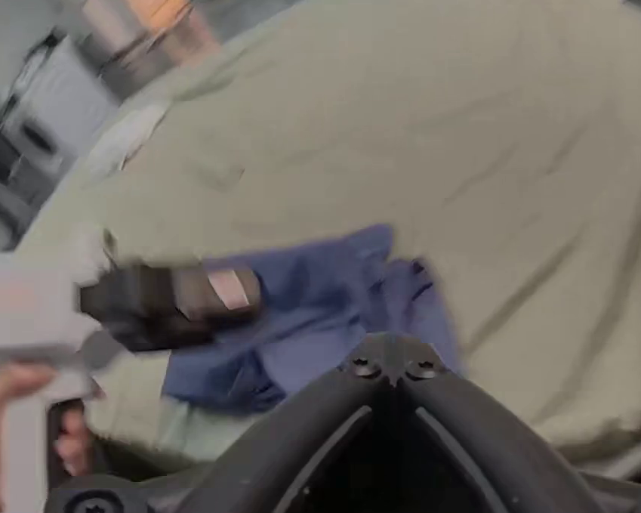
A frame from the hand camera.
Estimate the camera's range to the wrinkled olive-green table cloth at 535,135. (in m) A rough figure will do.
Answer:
about 0.35 m
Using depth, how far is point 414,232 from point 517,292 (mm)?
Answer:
about 116 mm
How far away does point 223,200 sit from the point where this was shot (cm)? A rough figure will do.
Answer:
about 59 cm
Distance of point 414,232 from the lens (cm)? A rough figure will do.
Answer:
about 37 cm
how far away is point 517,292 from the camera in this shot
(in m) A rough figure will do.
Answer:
about 0.29 m
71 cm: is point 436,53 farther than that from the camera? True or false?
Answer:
false
